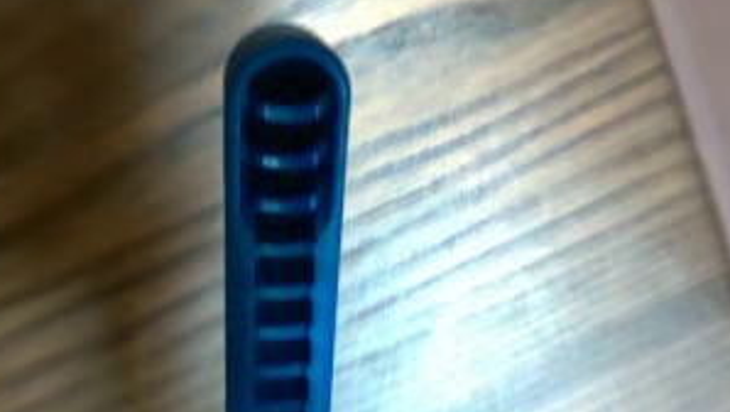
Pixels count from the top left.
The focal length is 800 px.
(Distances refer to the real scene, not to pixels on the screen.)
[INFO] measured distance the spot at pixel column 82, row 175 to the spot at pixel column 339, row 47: 4 centimeters
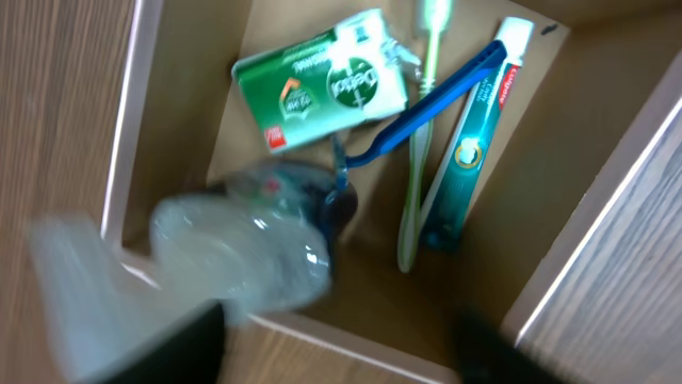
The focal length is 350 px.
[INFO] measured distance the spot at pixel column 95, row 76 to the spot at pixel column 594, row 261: 38 centimeters
